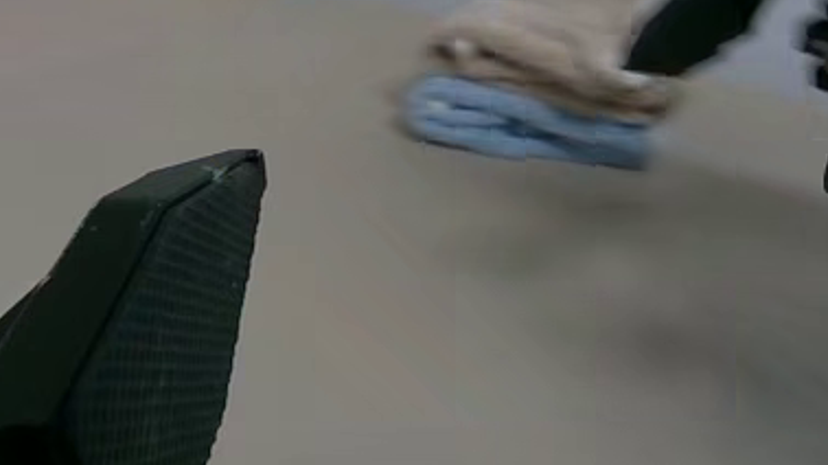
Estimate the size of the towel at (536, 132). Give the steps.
Actual size ≈ 14.2 cm
Edge pixels: (405, 99), (647, 160)
Apparent size = √((647 - 405)² + (160 - 99)²) = 250 px
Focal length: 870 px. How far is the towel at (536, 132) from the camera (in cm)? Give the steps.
Depth = focal length × actual size / apparent size = 870 × 14.2 / 250 = 49.4 cm
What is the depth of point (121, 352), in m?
0.065
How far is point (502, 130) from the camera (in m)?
0.492
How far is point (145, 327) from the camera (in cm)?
6.9
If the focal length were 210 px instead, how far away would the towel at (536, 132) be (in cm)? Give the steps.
Depth = focal length × actual size / apparent size = 210 × 14.2 / 250 = 11.9 cm
